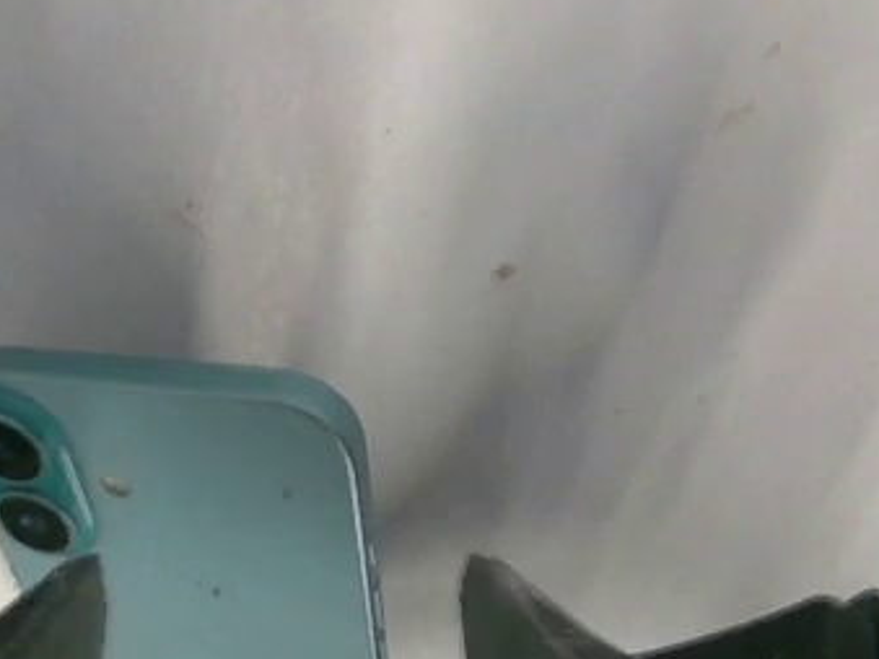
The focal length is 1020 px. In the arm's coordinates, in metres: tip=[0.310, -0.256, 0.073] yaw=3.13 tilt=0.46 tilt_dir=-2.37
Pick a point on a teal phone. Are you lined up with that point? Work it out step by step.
Teal phone: at (216, 481)
Spot straight below the gripper: (250, 513)
Error right in the picture ≈ -0.004 m
Error up in the picture ≈ 0.005 m
Picture right, in the arm's axes = (cos(yaw), sin(yaw)) = (cos(3.13), sin(3.13)) = (-1.000, 0.012)
Picture up, in the arm's axes = (-sin(yaw), cos(yaw)) = (-0.012, -1.000)
Move = error right · picture right + error up · picture up = -0.004 · (-1.000, 0.012) + 0.005 · (-0.012, -1.000) = (0.004, -0.005) m
Goal = tip + move = (0.310, -0.256) + (0.004, -0.005) = (0.314, -0.261) m
Distance to move = √(0.004² + (-0.005)²) = 0.006 m
Lined up (within 0.02 m)? 0.006 < 0.02, so yes
